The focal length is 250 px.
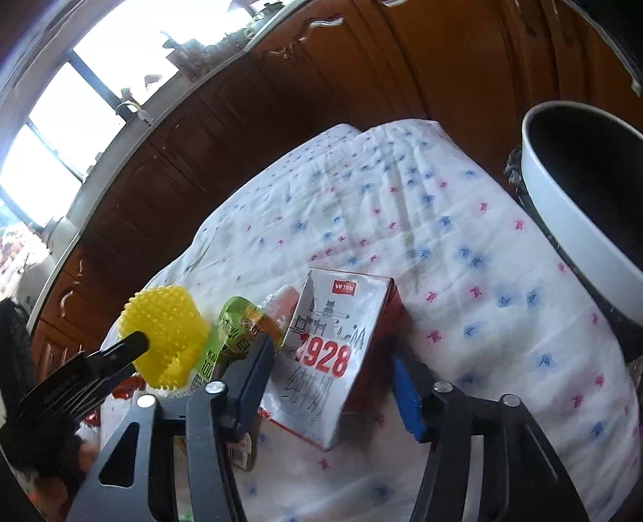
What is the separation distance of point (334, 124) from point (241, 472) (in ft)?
4.114

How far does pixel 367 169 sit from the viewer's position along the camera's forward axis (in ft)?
0.671

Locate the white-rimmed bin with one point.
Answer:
(563,224)

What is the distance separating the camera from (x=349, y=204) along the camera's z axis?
0.629 feet

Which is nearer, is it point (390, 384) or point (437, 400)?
point (437, 400)

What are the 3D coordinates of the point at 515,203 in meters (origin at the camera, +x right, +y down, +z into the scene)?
(0.113, -0.043, 0.112)

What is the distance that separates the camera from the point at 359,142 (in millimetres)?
233

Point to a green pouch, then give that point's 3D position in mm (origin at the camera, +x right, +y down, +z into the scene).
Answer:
(237,325), at (-57, 32, 150)

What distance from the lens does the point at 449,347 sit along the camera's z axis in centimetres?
10.4

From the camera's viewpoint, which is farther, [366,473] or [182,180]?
[182,180]

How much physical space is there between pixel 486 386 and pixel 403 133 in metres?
0.224

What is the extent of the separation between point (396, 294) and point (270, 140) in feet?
4.745

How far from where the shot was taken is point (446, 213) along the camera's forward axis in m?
0.141

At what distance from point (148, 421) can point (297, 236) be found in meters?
0.173

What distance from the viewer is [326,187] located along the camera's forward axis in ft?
0.718

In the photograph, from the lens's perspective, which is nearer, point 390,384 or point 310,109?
point 390,384

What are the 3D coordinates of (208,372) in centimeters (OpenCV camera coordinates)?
(-8.3, 6.8, 15.0)

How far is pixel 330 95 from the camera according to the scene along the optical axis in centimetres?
82.9

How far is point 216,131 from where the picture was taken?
1087 mm
